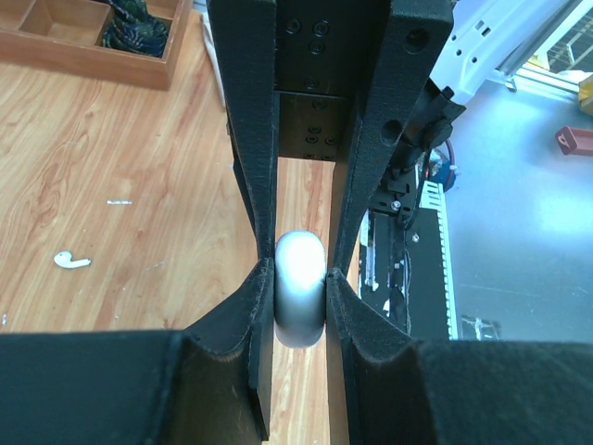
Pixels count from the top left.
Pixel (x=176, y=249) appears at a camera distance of 41 centimeters.
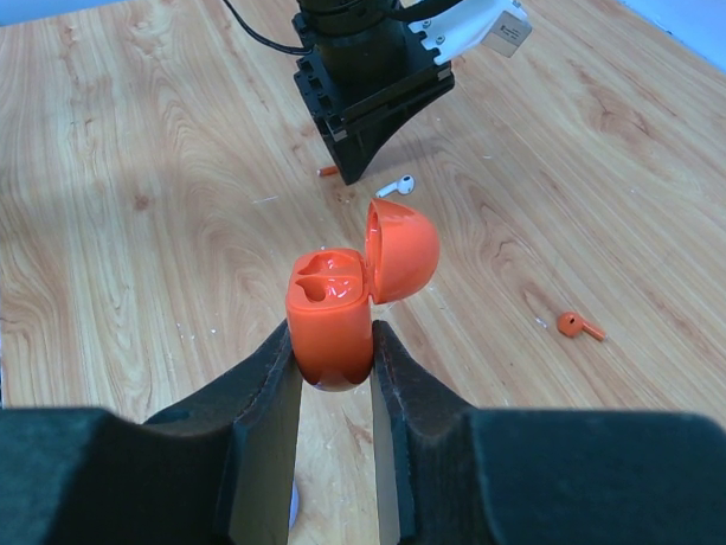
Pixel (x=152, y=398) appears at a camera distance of 30 centimeters.
